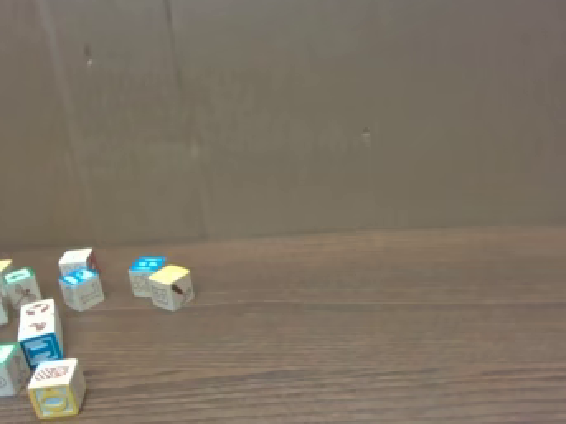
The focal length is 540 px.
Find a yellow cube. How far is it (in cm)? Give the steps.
Location: (55, 393)
Opposite edges: (52, 362), (60, 417)
Apparent size = √((60 − 52)² + (417 − 362)²) = 56 px
Physical size ≈ 4.0 cm
Distance from the camera = focal length × physical size ÷ apparent size = 540 × 4.0 ÷ 56 = 38.6 cm
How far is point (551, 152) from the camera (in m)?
0.549
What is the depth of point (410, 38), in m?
0.524
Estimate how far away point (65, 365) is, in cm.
39.8
